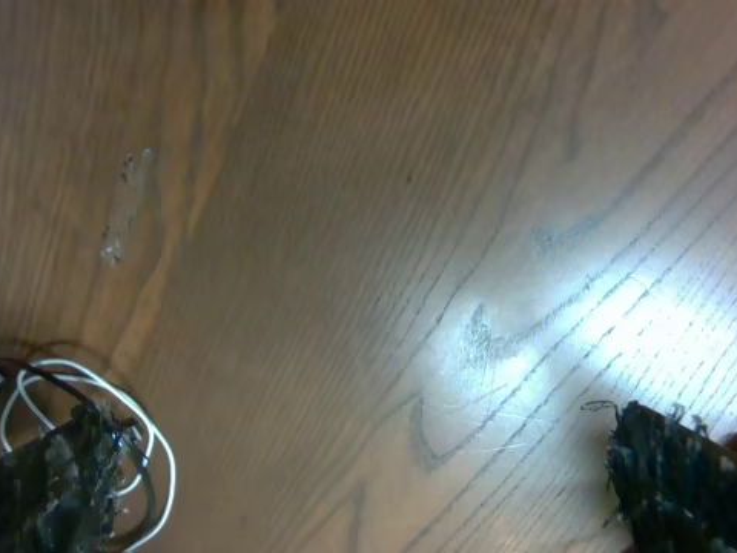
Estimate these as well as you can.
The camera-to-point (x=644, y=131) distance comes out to 27 cm.
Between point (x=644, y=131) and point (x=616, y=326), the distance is 11 cm.
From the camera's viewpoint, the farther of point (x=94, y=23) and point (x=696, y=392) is point (x=696, y=392).
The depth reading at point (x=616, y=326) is 31 cm.
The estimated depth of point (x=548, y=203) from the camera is 29 cm.
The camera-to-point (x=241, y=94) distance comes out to 28 cm.
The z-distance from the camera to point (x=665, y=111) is 27 cm.
